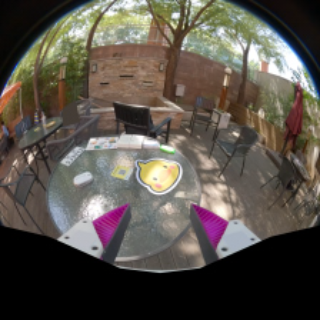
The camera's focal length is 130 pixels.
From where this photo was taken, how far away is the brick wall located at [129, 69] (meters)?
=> about 3.129 m
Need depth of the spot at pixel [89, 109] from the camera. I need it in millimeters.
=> about 1625 mm
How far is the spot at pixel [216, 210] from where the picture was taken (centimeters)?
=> about 124.4 cm
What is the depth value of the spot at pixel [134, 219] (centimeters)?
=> about 39.9 cm
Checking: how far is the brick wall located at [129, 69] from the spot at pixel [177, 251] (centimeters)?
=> about 448.5 cm
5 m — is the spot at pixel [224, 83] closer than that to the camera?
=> yes
